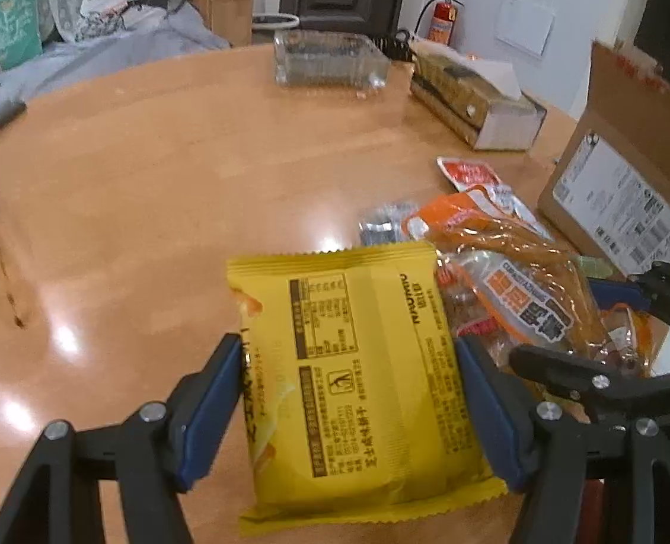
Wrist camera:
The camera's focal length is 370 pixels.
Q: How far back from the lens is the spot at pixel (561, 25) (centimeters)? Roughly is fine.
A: 118cm
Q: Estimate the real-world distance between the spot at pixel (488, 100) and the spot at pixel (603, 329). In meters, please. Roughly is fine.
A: 0.25m
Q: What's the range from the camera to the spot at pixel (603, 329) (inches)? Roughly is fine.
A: 6in
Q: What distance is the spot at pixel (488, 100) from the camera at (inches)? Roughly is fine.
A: 12in
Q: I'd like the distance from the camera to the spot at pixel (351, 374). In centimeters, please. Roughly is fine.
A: 11cm
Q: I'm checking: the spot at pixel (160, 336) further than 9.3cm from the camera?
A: Yep
